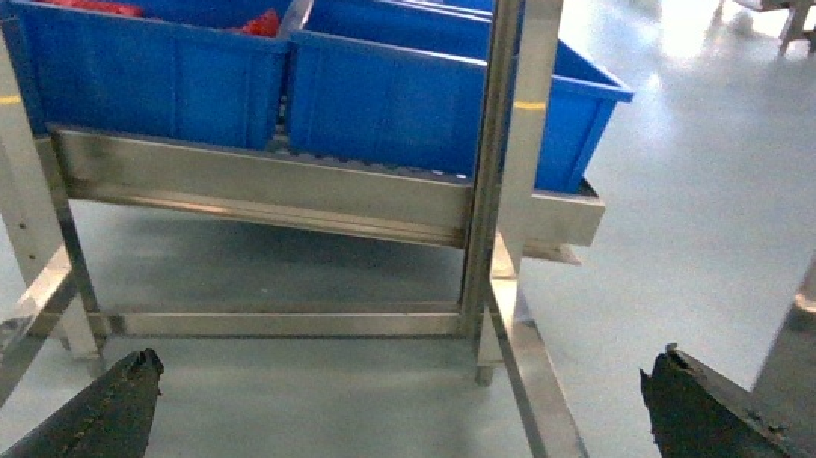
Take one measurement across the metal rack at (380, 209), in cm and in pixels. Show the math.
True size: about 82.8 cm
Opposite edges: (9, 236), (593, 194)
Size in pixels = sqrt((593 - 9)^2 + (236 - 194)^2) = 586 px
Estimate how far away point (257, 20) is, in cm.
104.2
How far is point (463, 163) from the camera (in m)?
0.903
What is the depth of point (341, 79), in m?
0.822
